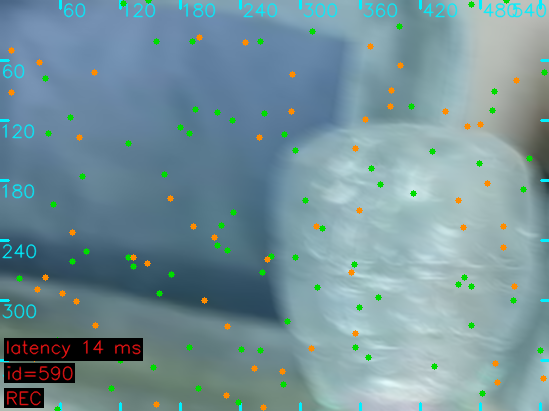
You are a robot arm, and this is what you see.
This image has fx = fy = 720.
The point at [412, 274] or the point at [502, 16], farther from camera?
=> the point at [502, 16]
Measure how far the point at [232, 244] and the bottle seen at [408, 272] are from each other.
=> 25.3 cm
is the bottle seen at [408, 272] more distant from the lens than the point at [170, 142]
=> nope
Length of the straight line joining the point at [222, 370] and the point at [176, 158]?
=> 11.3 cm
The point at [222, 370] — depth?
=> 37.4 cm
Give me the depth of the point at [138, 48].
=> 35.6 cm
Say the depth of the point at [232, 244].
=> 37.7 cm
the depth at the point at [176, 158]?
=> 36.9 cm
